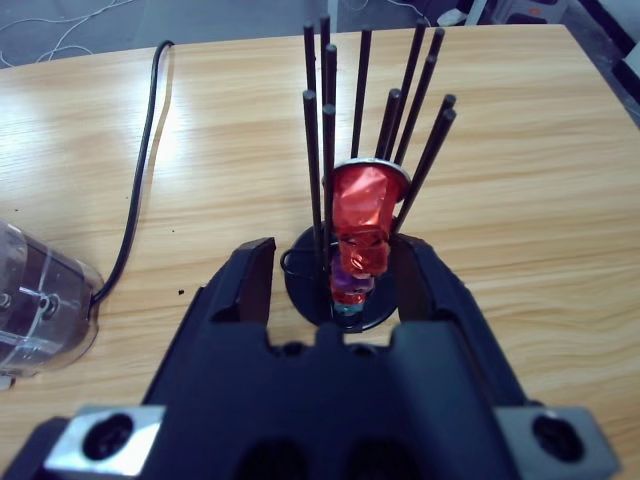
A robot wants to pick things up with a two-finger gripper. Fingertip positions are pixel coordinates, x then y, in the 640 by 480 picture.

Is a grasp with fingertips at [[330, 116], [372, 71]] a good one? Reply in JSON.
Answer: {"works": true}

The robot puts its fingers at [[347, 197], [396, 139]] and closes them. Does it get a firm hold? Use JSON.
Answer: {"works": false, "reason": "misses"}

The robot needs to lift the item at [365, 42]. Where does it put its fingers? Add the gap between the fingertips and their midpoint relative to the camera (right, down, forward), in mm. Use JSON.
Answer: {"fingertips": [[336, 93], [383, 97]], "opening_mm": 27, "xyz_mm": [18, -90, 168]}

